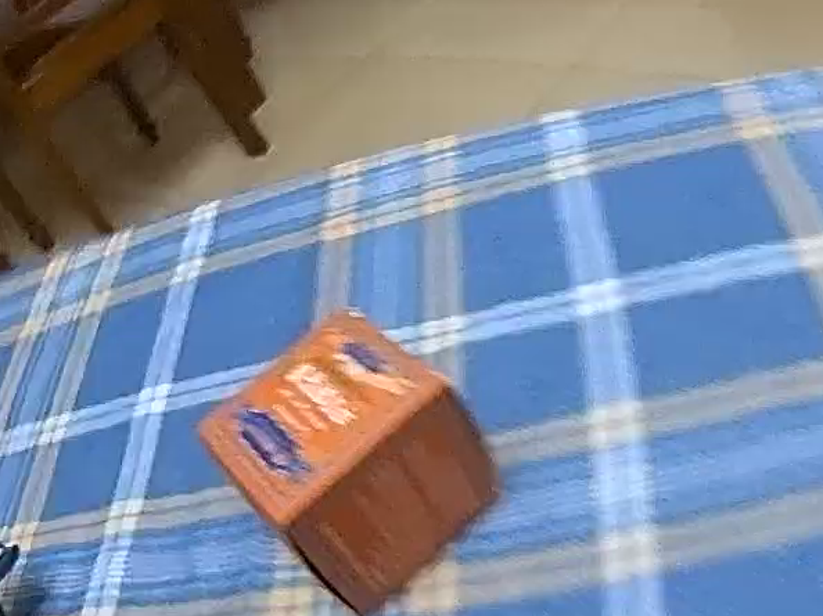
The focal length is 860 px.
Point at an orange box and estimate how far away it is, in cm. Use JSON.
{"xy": [351, 457], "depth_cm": 17.4}
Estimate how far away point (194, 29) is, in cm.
131.5
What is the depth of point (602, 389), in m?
0.226
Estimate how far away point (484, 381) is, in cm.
23.9
